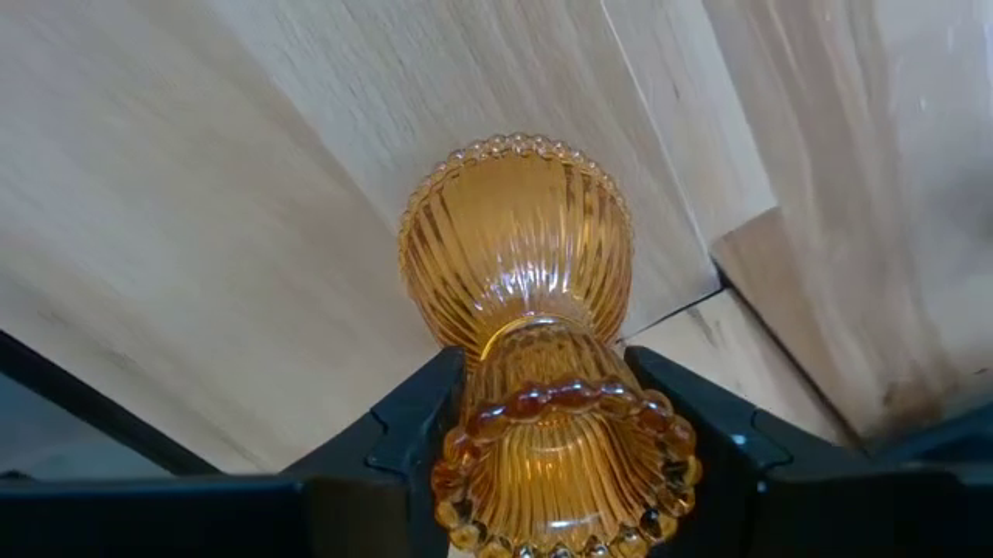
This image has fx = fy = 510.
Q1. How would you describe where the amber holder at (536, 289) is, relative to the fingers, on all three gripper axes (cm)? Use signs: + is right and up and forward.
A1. -0.3, 1.2, 1.4

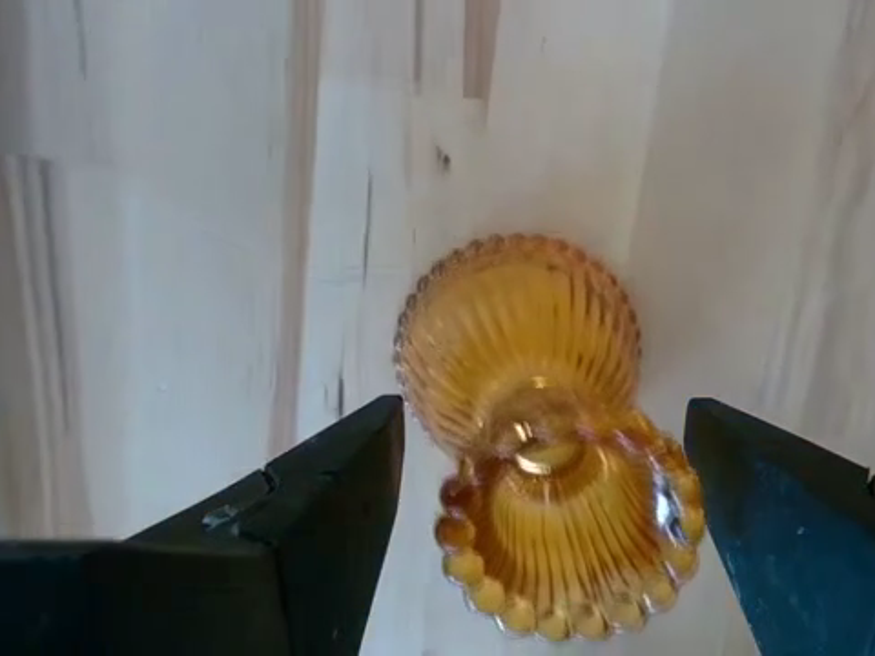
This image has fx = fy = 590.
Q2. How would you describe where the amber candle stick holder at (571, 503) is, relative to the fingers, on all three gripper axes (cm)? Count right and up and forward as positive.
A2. 0.2, -0.4, -1.6

